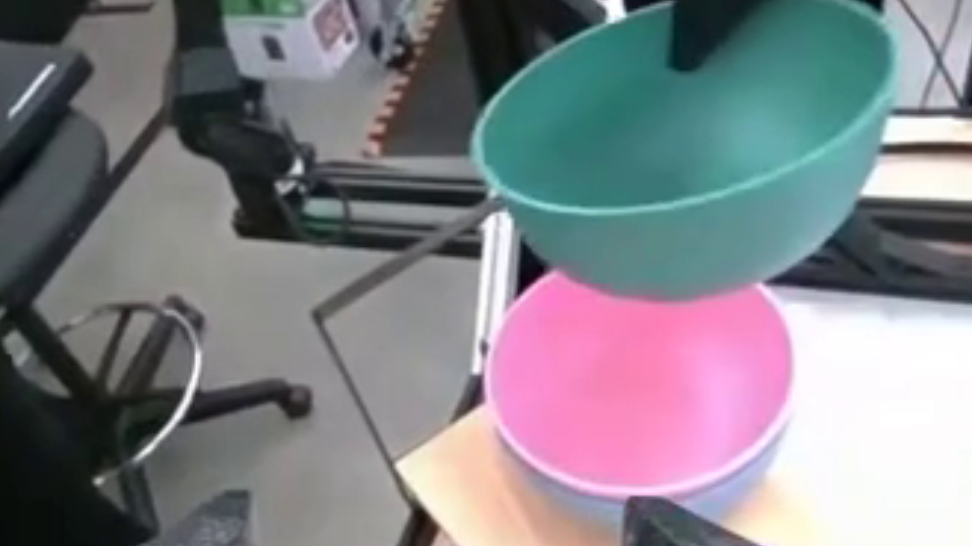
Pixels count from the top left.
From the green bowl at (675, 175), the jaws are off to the left as seen in the photo.
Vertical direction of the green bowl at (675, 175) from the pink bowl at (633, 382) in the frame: up
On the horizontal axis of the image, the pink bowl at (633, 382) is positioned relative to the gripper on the right.
